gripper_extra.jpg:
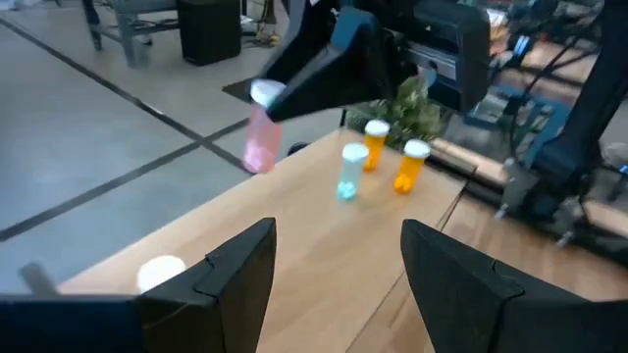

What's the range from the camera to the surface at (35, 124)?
approx. 201 centimetres
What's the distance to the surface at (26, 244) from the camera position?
approx. 134 centimetres
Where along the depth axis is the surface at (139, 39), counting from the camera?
approx. 331 centimetres
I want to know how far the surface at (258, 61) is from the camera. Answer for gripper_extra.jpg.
approx. 344 centimetres
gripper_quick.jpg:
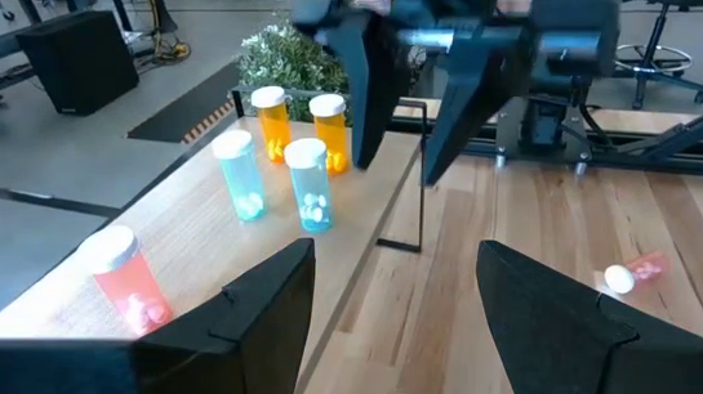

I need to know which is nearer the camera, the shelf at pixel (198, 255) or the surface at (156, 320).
the surface at (156, 320)
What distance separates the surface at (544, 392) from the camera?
approx. 8 centimetres
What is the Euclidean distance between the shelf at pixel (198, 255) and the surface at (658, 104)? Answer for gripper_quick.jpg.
approx. 283 centimetres
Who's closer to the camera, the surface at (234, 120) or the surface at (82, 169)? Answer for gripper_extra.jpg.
the surface at (82, 169)
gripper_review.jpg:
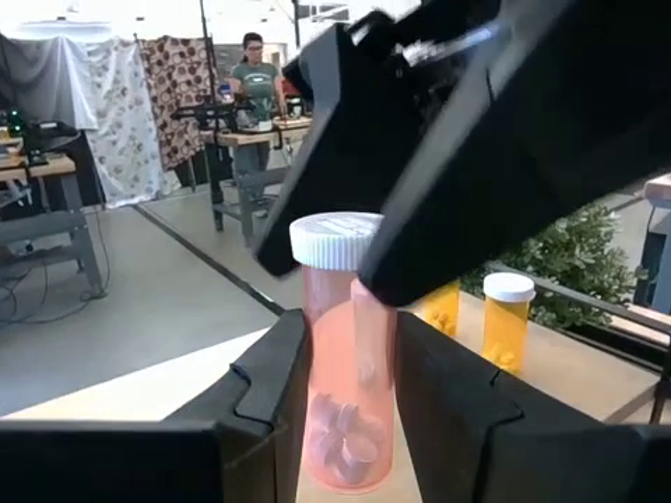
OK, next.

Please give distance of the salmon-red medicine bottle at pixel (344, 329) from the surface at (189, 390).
approx. 22 centimetres
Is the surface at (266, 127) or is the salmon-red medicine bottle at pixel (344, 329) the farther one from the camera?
the surface at (266, 127)
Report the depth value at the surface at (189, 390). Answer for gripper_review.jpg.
approx. 28 centimetres
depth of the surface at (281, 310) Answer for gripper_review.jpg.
approx. 247 centimetres
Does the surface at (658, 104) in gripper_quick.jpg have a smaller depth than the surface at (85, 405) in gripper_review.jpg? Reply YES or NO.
NO
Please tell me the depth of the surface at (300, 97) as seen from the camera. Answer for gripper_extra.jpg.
approx. 18 centimetres
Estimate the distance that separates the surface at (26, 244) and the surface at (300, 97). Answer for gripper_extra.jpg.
approx. 172 centimetres
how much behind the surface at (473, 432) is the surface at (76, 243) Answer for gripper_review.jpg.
approx. 256 centimetres
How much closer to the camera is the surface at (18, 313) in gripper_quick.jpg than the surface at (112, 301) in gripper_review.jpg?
236 centimetres
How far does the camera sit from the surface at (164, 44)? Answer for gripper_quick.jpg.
approx. 381 centimetres
